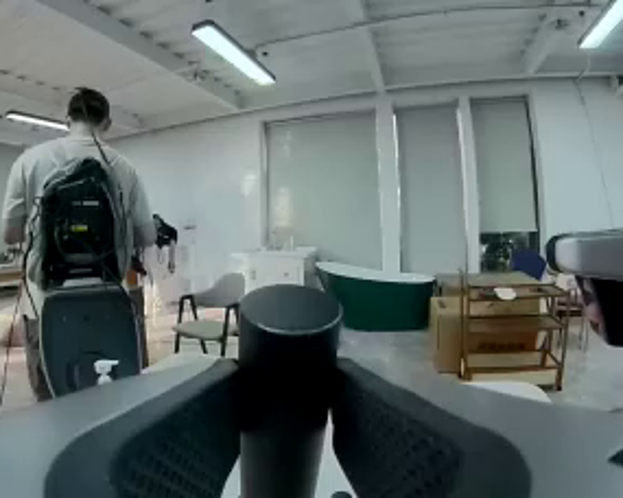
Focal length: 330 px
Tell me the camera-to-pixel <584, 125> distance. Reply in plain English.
The camera sees pixel <584, 125> at a depth of 10.4 ft.

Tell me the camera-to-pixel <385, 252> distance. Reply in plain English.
The camera sees pixel <385, 252> at a depth of 13.4 ft.

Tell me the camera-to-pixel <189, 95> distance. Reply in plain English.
The camera sees pixel <189, 95> at a depth of 13.3 ft.

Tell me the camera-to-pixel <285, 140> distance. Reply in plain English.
The camera sees pixel <285, 140> at a depth of 14.5 ft.

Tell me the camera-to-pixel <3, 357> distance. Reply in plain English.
The camera sees pixel <3, 357> at a depth of 7.6 ft.

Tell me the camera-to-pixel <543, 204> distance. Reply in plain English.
The camera sees pixel <543, 204> at a depth of 11.3 ft.

